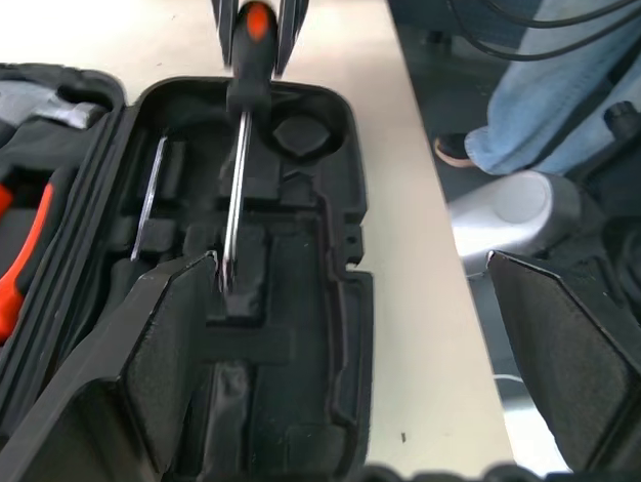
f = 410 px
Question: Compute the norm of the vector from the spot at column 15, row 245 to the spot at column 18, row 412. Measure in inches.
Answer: 3.4in

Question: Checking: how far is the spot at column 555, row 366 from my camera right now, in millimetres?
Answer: 75mm

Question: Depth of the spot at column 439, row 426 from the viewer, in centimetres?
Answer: 19.3cm

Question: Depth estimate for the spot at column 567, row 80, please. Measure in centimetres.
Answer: 78.9cm

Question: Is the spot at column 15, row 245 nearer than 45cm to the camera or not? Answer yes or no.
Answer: yes

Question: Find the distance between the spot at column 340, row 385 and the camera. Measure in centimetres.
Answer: 17.6cm

